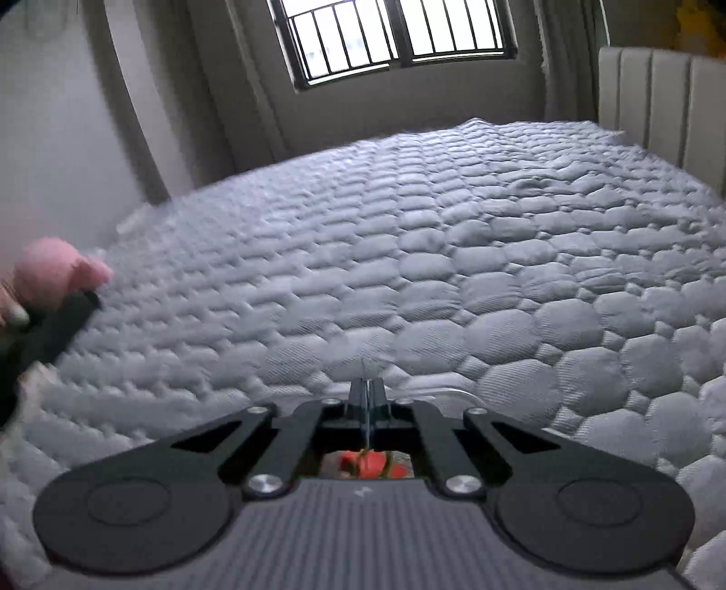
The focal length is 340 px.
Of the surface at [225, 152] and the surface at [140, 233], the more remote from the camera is the surface at [225, 152].
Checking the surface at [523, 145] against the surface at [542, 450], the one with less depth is the surface at [542, 450].
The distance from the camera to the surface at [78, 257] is 69.0 centimetres.
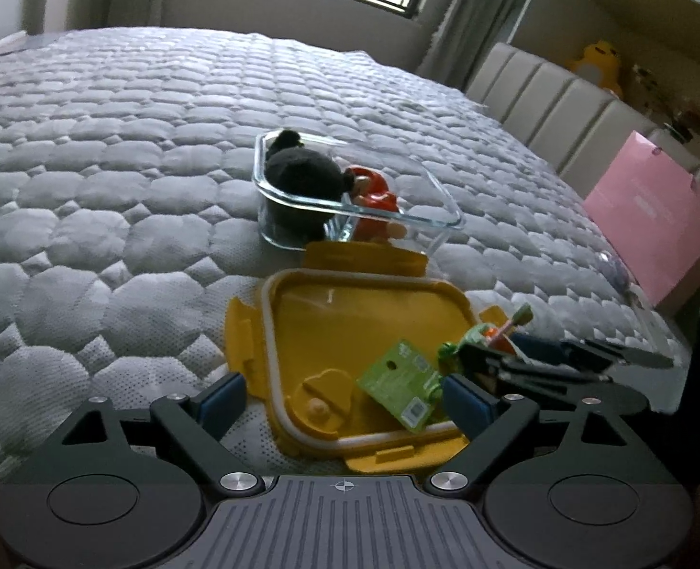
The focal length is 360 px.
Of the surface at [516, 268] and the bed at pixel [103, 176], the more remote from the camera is the surface at [516, 268].
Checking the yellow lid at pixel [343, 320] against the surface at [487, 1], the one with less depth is the yellow lid at pixel [343, 320].
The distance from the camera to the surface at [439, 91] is 118.6 centimetres.
